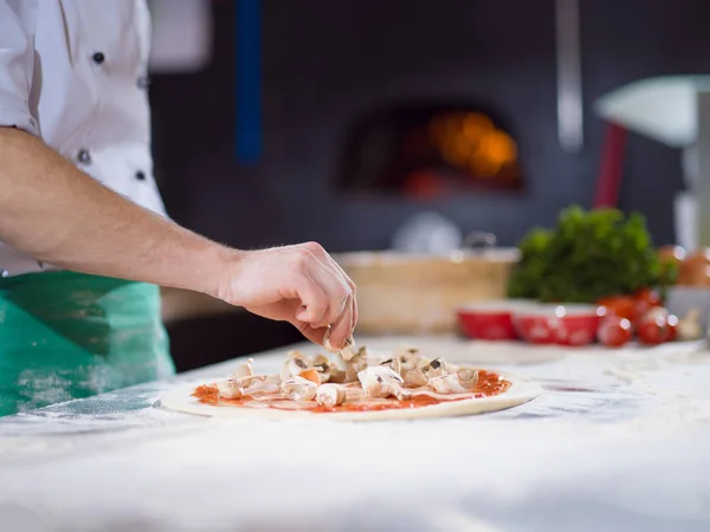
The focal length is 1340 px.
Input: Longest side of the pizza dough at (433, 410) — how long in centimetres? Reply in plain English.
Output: Somewhere around 32 cm.
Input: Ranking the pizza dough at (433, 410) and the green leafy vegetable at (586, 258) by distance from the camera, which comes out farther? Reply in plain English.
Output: It's the green leafy vegetable.
